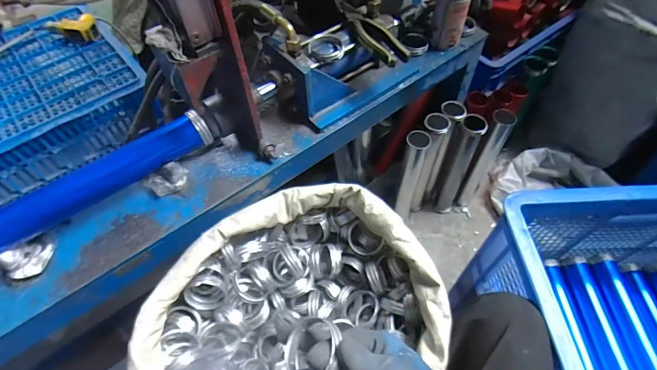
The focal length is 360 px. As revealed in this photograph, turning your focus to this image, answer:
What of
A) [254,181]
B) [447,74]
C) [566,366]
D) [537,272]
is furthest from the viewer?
[447,74]

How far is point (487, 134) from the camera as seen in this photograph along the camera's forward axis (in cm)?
86.5

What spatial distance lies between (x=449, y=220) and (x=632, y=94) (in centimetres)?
57.4

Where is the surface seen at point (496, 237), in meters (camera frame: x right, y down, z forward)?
(0.287, 0.090, 0.616)

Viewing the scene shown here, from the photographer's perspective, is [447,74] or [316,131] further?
[447,74]

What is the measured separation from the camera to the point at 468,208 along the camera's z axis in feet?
3.650

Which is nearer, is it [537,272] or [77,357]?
[537,272]

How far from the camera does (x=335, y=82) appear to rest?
624mm

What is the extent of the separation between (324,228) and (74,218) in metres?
0.370

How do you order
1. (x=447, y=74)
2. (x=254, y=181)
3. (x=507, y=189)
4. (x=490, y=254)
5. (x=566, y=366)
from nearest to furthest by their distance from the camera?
(x=566, y=366)
(x=254, y=181)
(x=490, y=254)
(x=447, y=74)
(x=507, y=189)

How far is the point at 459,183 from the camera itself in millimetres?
1010

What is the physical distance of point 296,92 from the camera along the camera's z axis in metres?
0.610

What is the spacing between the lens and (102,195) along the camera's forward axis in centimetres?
54.9

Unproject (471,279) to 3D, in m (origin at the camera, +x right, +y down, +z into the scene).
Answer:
(0.294, 0.193, 0.742)

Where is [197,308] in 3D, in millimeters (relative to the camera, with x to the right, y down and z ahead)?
(-190, 178, 532)

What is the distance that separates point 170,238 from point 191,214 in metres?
0.044

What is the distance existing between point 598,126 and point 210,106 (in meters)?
1.078

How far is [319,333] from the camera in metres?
0.350

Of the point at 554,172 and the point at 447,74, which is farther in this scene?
the point at 554,172

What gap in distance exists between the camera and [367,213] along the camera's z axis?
54.5 cm

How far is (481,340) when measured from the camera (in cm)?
44.7

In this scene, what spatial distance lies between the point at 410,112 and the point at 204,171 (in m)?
0.652

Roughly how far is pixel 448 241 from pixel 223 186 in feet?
2.386
